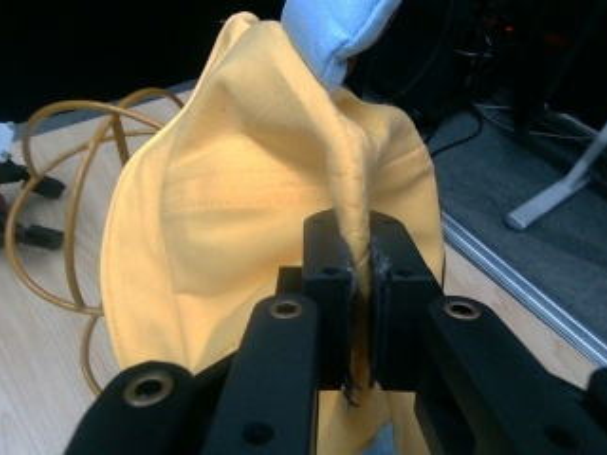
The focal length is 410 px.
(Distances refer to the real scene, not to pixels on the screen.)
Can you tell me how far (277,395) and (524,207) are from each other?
1587 millimetres

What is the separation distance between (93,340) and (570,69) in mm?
1757

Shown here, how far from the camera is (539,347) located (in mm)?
436

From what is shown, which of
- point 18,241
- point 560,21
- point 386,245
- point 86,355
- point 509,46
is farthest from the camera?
point 509,46

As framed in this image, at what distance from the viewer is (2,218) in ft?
1.35

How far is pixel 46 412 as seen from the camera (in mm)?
352

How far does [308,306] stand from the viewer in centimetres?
7.3

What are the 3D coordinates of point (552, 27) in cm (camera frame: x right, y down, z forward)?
(89.4, -71.8, 145.5)

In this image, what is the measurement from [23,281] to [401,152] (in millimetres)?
417

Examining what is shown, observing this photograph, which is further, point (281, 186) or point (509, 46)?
point (509, 46)

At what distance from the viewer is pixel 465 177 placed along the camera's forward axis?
1.57 meters

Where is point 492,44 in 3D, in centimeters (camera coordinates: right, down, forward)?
(80.1, -77.8, 173.0)

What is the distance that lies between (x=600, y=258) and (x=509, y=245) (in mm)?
308

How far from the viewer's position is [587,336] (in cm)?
114.0

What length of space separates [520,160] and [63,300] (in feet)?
5.68

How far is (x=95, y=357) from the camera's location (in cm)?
38.7

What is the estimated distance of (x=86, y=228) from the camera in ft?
1.60

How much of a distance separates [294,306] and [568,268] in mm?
1509

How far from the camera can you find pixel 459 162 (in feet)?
5.36

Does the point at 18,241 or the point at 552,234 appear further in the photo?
the point at 552,234

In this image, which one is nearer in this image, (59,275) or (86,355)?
(86,355)

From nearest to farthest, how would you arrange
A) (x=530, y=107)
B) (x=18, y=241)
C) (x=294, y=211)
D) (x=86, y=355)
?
(x=294, y=211)
(x=86, y=355)
(x=18, y=241)
(x=530, y=107)

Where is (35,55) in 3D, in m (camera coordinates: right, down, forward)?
(-0.626, -0.401, 0.962)
